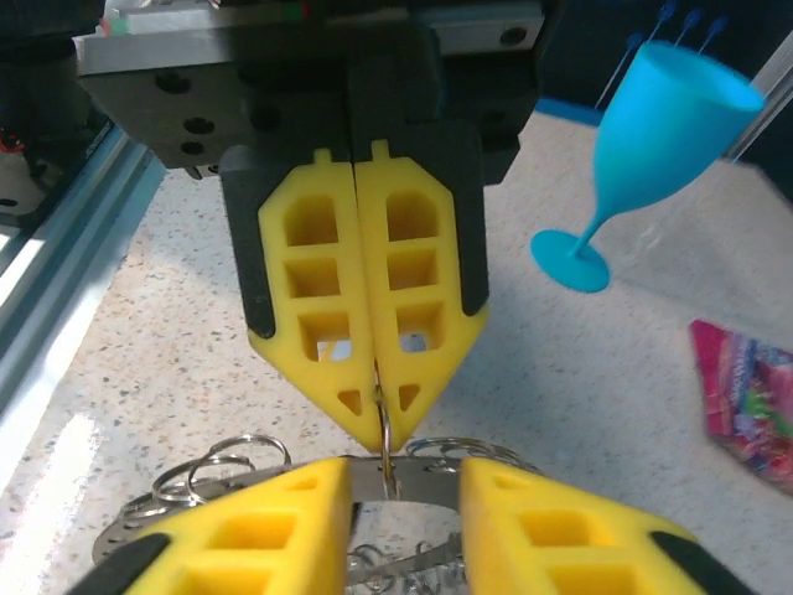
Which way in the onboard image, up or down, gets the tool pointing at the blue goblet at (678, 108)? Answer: Up.
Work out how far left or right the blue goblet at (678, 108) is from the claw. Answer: Right 16.2 cm.
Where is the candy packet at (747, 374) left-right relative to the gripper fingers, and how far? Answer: Right 24.6 cm.
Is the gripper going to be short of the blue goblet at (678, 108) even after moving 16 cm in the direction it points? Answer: Yep.
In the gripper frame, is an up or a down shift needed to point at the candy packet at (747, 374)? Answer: Down.
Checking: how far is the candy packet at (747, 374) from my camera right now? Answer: 34.2 cm.
